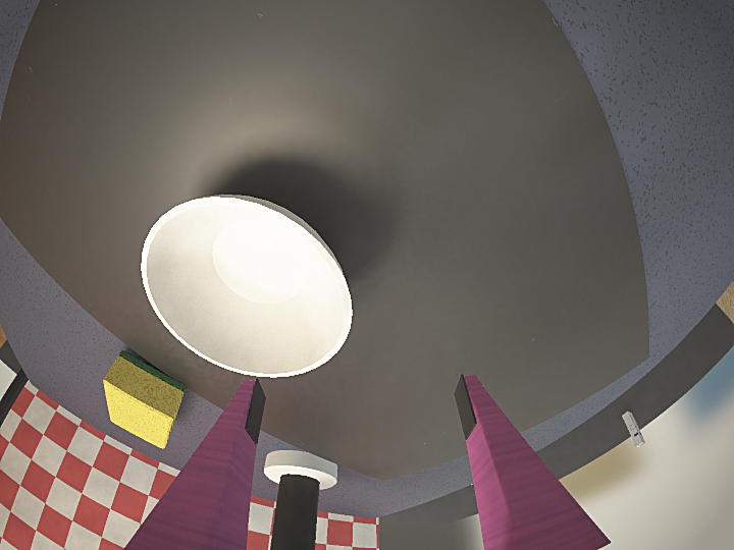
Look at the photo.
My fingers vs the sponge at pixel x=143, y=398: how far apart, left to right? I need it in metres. It's 0.183 metres to the left.
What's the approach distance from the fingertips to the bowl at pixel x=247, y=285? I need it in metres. 0.073 metres forward.
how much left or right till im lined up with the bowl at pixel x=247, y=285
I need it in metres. About 0.062 metres to the left, I think.
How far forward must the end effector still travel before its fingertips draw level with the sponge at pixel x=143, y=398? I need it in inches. The sponge at pixel x=143, y=398: 1.9 inches.
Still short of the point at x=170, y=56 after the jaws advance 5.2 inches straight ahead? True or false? False.
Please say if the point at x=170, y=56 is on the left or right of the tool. Left, judging by the image.
